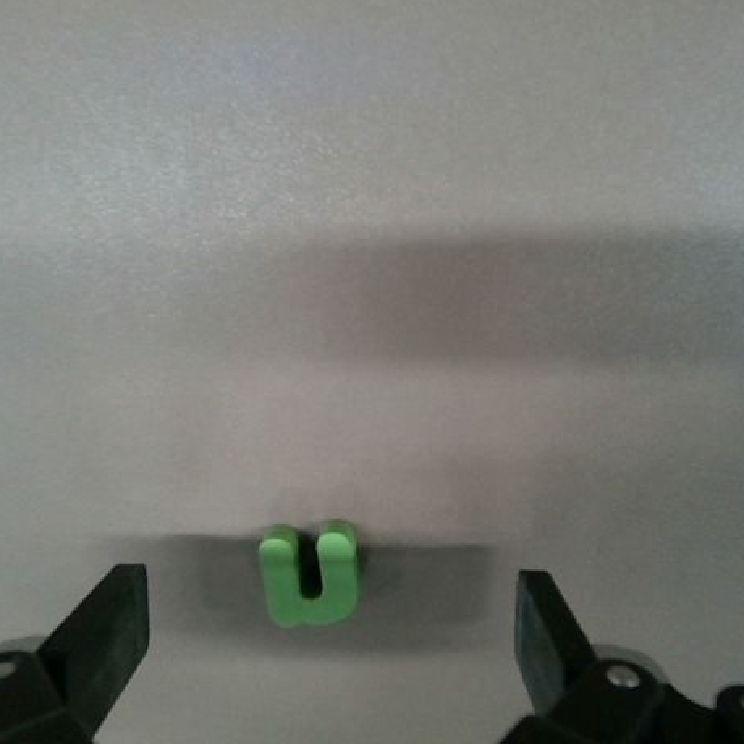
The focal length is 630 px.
gripper move toward the small green letter at [337, 579]: Right by 2 mm, up by 9 mm and back by 7 mm
